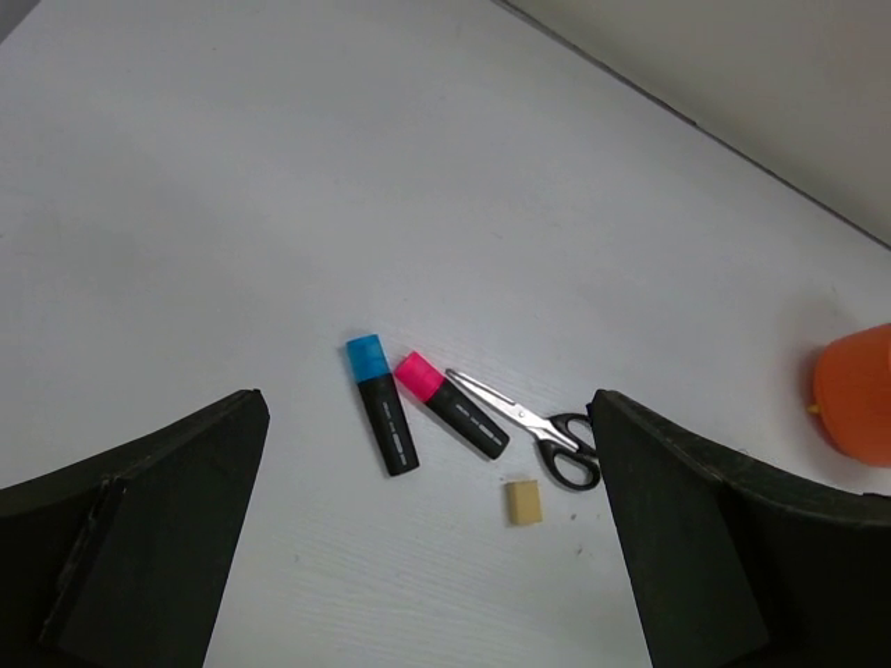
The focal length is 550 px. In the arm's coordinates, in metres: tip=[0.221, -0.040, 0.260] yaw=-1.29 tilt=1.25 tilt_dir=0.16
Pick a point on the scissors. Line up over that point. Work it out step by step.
Scissors: pixel (554, 441)
Spot straight below the gripper: (311, 481)
Offset right in the image ≈ 0.194 m
Offset up in the image ≈ 0.037 m
Image right, in the arm's axes = (cos(yaw), sin(yaw)) = (cos(-1.29), sin(-1.29)) = (0.277, -0.961)
Image up, in the arm's axes = (-sin(yaw), cos(yaw)) = (0.961, 0.277)
Move = offset right * image right + offset up * image up = 0.194 * (0.277, -0.961) + 0.037 * (0.961, 0.277) = (0.089, -0.176) m
Goal = tip + move = (0.221, -0.040) + (0.089, -0.176) = (0.310, -0.216) m
Distance to move = sqrt(0.089^2 + (-0.176)^2) = 0.197 m
Lined up already (within 0.02 m)? 0.197 >= 0.02, so no
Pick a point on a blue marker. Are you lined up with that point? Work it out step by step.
Blue marker: pixel (369, 365)
Spot straight below the gripper: (311, 481)
Offset right in the image ≈ 0.034 m
Offset up in the image ≈ 0.082 m
Image right, in the arm's axes = (cos(yaw), sin(yaw)) = (cos(-1.29), sin(-1.29)) = (0.277, -0.961)
Image up, in the arm's axes = (-sin(yaw), cos(yaw)) = (0.961, 0.277)
Move = offset right * image right + offset up * image up = 0.034 * (0.277, -0.961) + 0.082 * (0.961, 0.277) = (0.088, -0.010) m
Goal = tip + move = (0.221, -0.040) + (0.088, -0.010) = (0.309, -0.050) m
Distance to move = sqrt(0.088^2 + (-0.010)^2) = 0.089 m
Lined up (within 0.02 m)? 0.089 >= 0.02, so no
